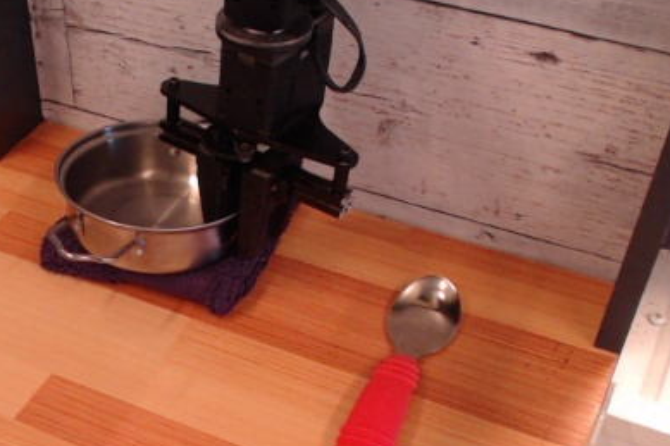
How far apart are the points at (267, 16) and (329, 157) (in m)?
0.063
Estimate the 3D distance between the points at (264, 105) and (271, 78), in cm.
1.3
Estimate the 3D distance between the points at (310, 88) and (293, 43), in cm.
4.2
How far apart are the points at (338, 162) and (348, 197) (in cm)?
2.1
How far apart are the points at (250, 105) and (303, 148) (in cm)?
2.9
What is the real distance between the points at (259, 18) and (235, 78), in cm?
3.1
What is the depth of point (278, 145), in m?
0.449
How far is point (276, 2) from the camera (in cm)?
41.2
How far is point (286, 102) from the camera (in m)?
0.448
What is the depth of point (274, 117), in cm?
44.6
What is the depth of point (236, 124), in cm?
45.6
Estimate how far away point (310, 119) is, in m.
0.463
